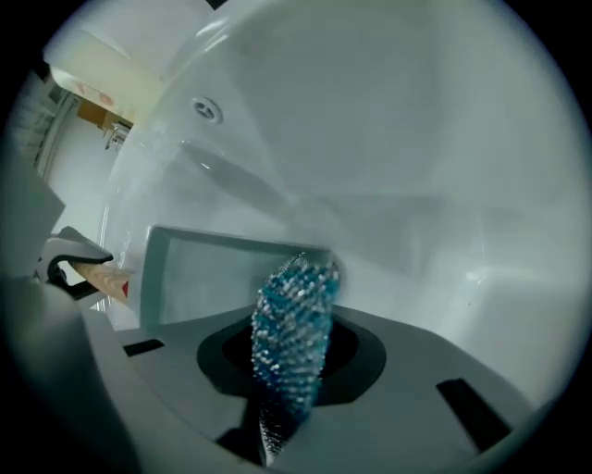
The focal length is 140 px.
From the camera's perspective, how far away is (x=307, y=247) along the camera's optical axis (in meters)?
0.15

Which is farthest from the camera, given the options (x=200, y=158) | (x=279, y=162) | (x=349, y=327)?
(x=200, y=158)

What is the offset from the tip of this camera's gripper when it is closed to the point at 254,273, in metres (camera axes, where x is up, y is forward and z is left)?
(0.010, 0.044, 0.038)

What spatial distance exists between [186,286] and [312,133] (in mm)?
192

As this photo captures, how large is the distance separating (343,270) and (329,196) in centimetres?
7.3

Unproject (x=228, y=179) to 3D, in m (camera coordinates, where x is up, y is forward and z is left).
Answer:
(0.071, 0.159, 0.084)

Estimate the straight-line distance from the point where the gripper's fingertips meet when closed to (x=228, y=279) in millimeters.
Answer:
79

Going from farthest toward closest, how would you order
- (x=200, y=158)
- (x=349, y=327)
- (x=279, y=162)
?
1. (x=200, y=158)
2. (x=279, y=162)
3. (x=349, y=327)

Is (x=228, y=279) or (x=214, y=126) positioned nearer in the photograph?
(x=214, y=126)

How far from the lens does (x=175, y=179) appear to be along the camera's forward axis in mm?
138

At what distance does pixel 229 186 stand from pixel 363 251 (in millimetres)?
174

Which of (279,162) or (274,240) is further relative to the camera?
(274,240)

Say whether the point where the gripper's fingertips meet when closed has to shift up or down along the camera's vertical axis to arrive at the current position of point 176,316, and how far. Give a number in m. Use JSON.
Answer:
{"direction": "down", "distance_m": 0.045}

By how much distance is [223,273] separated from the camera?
14.6 centimetres

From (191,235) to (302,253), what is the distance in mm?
119

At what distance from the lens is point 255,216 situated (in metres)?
0.17

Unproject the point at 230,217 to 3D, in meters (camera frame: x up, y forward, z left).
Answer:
(0.023, 0.168, 0.082)

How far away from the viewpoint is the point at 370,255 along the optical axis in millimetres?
122

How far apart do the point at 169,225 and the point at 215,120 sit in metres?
0.14

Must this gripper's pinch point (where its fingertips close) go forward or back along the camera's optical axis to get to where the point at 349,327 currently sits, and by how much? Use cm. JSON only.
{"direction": "back", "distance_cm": 4.2}

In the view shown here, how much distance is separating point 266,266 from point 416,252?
14.9 cm

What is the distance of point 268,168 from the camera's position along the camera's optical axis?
0.368ft

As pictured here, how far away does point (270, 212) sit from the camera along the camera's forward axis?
162 millimetres

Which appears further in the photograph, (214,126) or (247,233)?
(247,233)

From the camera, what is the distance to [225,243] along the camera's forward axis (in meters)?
0.14

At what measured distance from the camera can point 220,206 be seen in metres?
0.17

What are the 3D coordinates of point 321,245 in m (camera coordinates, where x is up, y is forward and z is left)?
(-0.011, 0.145, -0.028)
